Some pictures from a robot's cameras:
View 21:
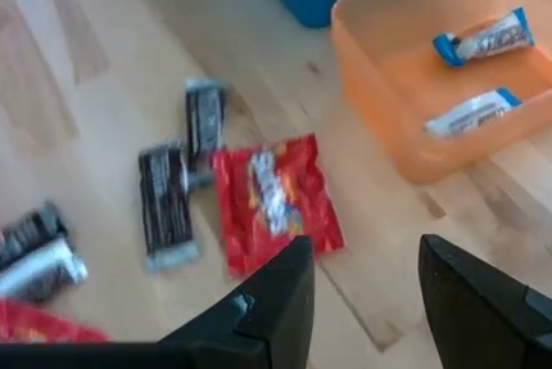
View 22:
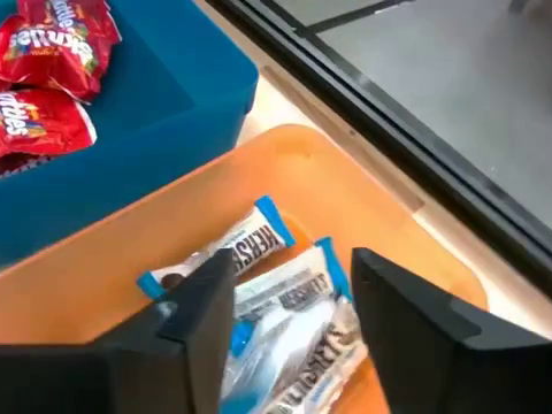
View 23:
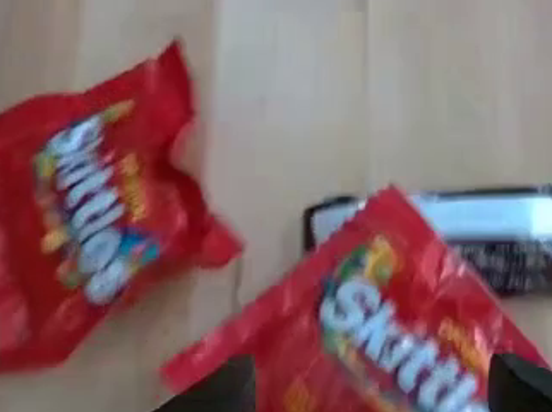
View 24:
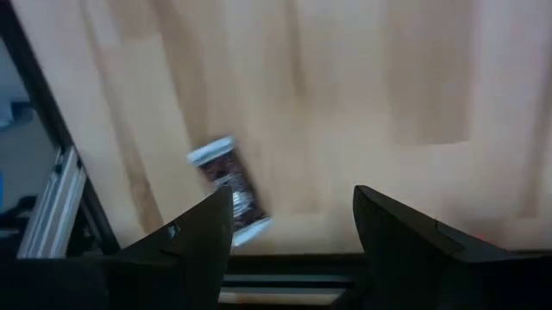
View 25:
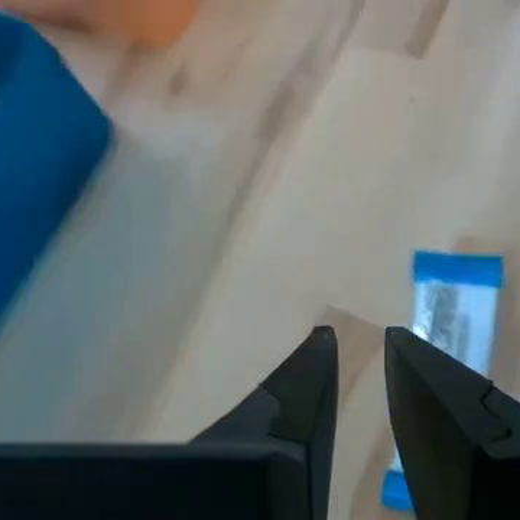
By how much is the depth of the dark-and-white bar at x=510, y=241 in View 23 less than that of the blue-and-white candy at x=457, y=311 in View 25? 3.9cm
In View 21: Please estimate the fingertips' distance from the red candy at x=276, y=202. 15.6cm
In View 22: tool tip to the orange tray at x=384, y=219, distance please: 8.7cm
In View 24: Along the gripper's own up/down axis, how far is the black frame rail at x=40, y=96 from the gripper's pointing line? up by 2.3cm
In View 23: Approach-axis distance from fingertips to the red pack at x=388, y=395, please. 1.5cm
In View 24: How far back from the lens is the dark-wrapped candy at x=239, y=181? 19.4cm
